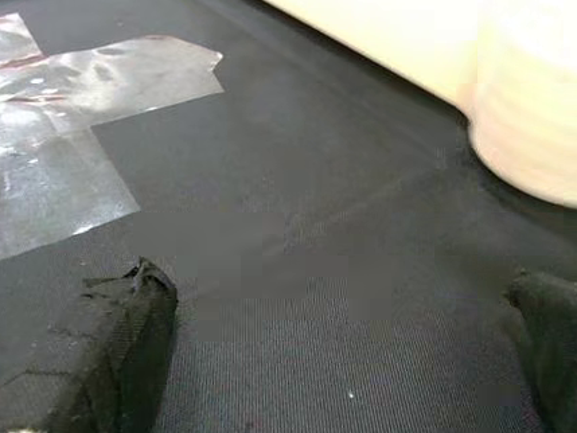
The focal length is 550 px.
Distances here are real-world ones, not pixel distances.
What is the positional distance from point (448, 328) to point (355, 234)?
0.039 metres

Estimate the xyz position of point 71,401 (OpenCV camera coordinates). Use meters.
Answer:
(-0.025, 0.021, 0.063)

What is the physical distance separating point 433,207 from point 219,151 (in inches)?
2.82

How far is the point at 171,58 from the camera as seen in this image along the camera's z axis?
23.5cm

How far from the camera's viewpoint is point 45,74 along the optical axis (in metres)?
0.221

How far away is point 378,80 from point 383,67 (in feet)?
0.034

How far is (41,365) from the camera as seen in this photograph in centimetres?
6.7

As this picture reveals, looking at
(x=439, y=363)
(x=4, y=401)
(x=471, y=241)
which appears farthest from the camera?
(x=471, y=241)

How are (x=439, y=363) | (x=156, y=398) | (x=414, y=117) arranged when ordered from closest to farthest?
(x=156, y=398), (x=439, y=363), (x=414, y=117)

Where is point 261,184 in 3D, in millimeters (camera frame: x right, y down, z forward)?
(-8, -9, 169)

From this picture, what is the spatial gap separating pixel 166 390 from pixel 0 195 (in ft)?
0.298

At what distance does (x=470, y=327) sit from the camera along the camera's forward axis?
12.2 centimetres

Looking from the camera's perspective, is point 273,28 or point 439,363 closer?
point 439,363

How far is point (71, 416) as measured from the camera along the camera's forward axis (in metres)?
0.062

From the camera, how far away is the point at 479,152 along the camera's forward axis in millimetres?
176

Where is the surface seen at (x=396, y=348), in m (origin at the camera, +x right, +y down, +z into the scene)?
(0.023, 0.029, 0.117)

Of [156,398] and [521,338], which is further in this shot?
[521,338]

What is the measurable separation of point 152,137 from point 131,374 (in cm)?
12.3

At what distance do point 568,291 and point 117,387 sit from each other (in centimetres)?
6.9

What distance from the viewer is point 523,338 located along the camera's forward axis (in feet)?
0.391

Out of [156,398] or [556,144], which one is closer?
[156,398]

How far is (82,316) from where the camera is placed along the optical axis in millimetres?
76

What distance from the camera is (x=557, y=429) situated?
3.20 inches
